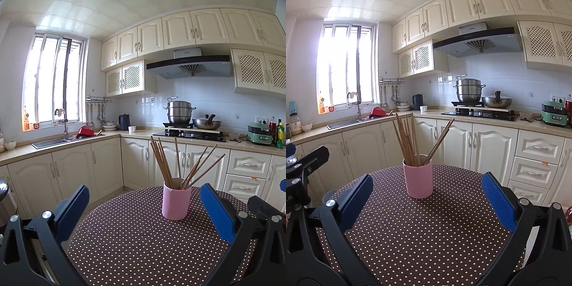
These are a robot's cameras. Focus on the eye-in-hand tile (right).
**How far does the brown polka-dot cloth @ <426, 231> lie from the point of view of this shot in inches?**
I'd estimate 9.5 inches.

**How far does the pink cup @ <418, 180> lie from the point of view of this shot in inches?**
I'd estimate 12.5 inches.

**How far does pixel <407, 100> lie from the point of view of this shot in inches?**
I'd estimate 82.4 inches.

